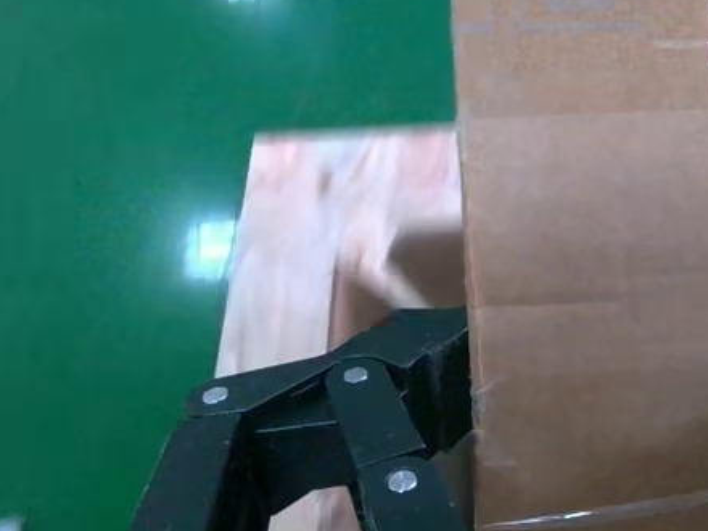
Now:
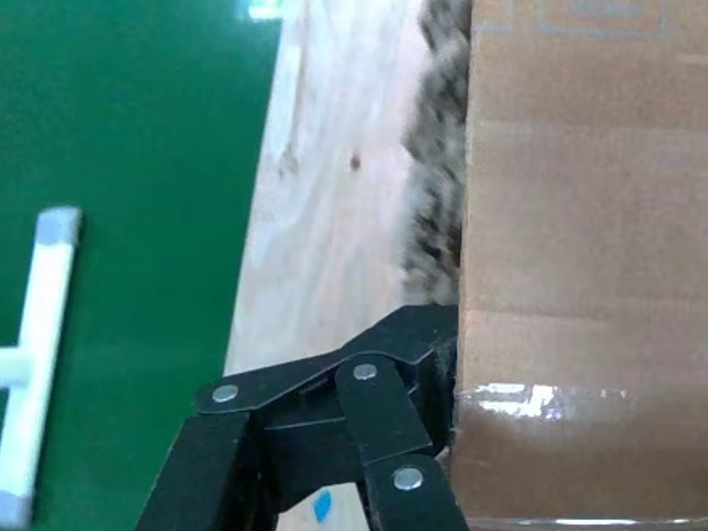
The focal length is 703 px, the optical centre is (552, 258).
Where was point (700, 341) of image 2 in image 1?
moved
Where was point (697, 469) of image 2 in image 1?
moved
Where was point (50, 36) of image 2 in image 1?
[32, 415]
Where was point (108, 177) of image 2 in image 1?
[75, 524]
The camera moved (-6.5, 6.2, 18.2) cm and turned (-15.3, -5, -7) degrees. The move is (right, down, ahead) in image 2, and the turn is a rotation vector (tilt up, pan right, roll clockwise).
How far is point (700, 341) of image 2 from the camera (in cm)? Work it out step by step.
Match in image 1: it moved, so can't triangulate
Depth ~ 12.4 cm
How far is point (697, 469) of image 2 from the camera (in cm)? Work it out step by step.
Match in image 1: it moved, so can't triangulate
Depth ~ 12.4 cm
